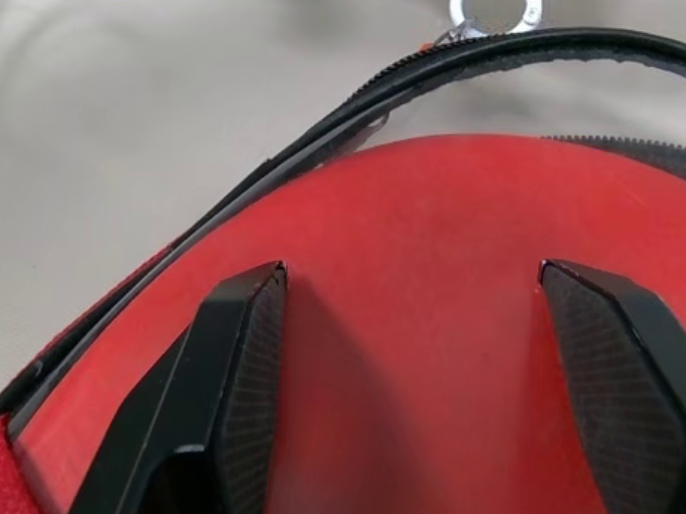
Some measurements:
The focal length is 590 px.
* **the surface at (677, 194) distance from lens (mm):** 110
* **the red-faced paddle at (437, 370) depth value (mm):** 99
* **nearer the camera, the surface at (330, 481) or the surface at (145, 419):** surface at (145, 419)
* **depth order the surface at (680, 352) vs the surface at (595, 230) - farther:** surface at (595, 230)
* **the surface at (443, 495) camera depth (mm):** 89
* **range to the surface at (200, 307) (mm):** 78
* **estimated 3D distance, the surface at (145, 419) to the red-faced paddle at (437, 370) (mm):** 50
